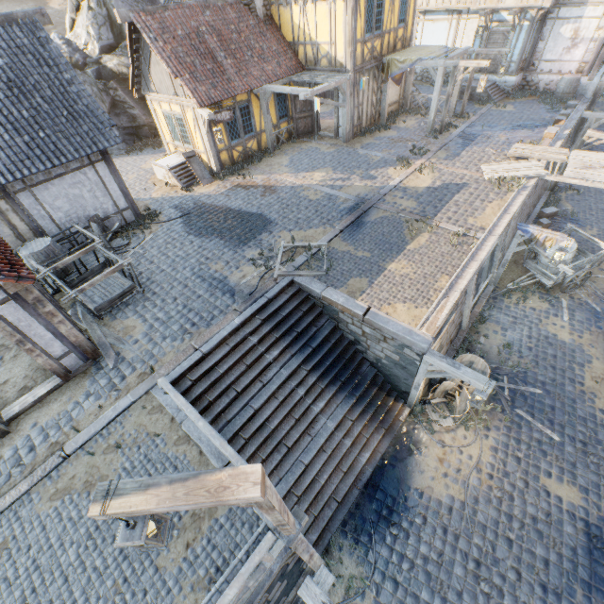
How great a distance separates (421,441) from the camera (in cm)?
862

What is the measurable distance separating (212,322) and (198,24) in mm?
12755

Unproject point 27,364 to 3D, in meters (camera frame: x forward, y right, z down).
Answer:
(7.60, -6.90, 1.58)

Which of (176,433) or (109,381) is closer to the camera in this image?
(176,433)

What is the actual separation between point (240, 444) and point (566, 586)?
299 inches

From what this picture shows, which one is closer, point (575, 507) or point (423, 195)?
point (575, 507)

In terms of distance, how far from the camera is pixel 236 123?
546 inches

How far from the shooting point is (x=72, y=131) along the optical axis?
9.05 metres

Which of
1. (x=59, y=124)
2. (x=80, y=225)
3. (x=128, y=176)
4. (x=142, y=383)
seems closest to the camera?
(x=142, y=383)

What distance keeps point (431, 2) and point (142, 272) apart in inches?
983

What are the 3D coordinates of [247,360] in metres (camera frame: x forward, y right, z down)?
(7.73, -1.39, 1.51)

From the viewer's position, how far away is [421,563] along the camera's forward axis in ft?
22.5

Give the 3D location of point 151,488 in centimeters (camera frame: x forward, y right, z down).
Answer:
(270, -134, 166)

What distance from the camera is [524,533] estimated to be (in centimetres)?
704

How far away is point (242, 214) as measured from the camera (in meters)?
11.7

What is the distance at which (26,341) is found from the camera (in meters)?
6.11

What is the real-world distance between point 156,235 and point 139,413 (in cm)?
712

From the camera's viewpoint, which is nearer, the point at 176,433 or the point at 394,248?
the point at 176,433

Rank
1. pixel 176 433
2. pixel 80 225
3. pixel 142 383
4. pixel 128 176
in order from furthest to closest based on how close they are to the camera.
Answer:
pixel 128 176 > pixel 80 225 > pixel 142 383 > pixel 176 433

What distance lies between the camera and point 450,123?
626 inches

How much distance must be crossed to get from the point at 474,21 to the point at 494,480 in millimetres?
25772

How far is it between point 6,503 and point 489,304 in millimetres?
14571

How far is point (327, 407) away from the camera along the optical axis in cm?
823
